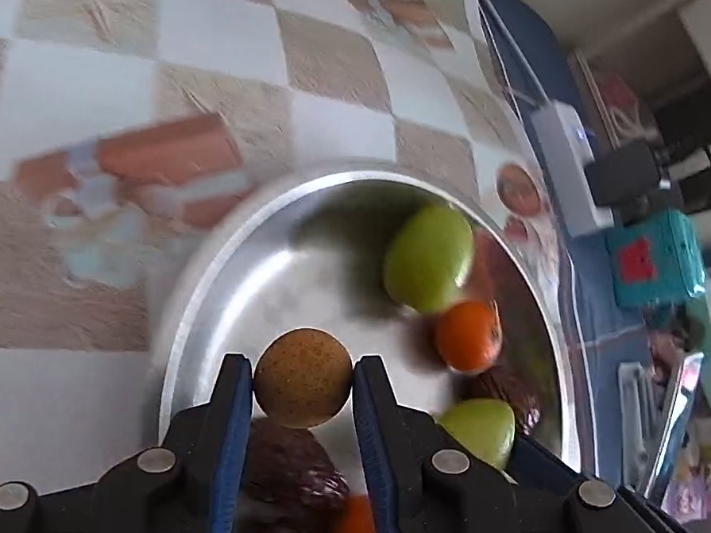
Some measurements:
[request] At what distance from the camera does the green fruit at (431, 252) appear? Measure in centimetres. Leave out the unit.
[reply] 21.4
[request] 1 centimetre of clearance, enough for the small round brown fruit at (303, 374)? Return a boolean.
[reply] False
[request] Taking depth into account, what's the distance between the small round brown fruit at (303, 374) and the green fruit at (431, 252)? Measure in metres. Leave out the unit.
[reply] 0.118
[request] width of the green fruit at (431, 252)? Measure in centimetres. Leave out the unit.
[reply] 3.8
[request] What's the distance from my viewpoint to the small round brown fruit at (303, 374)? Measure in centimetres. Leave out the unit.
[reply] 11.5
